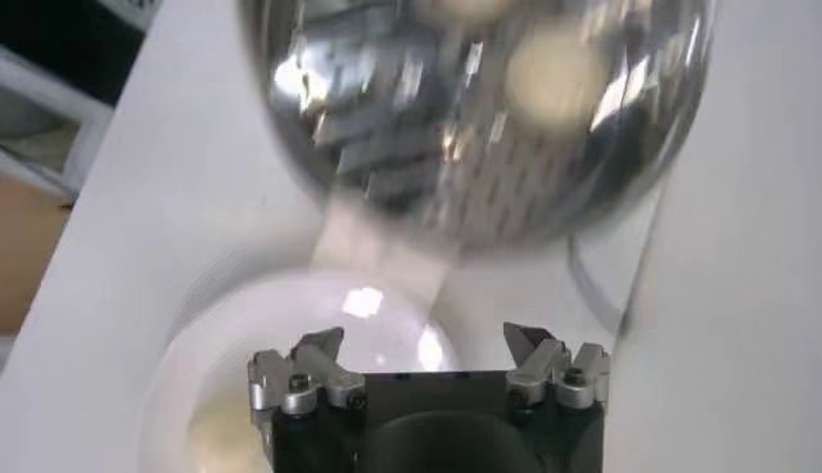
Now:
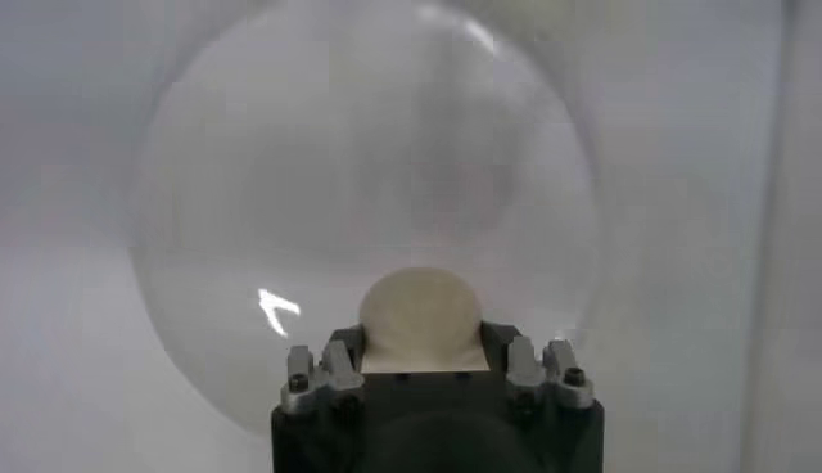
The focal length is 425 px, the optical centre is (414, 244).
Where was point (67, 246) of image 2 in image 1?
[86, 392]
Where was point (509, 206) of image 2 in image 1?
hidden
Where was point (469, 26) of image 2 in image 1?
[414, 315]
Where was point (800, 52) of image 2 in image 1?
[621, 372]
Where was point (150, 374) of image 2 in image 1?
out of view
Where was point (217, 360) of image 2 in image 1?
out of view
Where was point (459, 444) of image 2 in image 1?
on the gripper
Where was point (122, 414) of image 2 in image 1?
out of view
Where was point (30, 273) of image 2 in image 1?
[50, 407]
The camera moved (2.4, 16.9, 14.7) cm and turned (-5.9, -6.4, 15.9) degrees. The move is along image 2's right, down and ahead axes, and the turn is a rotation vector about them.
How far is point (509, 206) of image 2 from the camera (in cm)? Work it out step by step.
Match in image 1: hidden, so can't triangulate
Estimated depth ≈ 31.0 cm
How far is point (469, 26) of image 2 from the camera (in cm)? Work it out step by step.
Match in image 1: (414, 315)
Lens distortion: small
Without the rotation = (414, 315) rotated by (5.9, 6.4, -15.9) degrees = (474, 262)
Parallax in y = 262 − 26 = 236 px
Pixels from centre = 262 − 244 = 18 px
Depth = (focal length × move down − pixels from centre × move ahead) ÷ parallax = (425 × 16.9 − 18 × 14.7) ÷ 236 = (7182.5 − 264.6) ÷ 236 = 6917.9 ÷ 236 = 29.3 cm
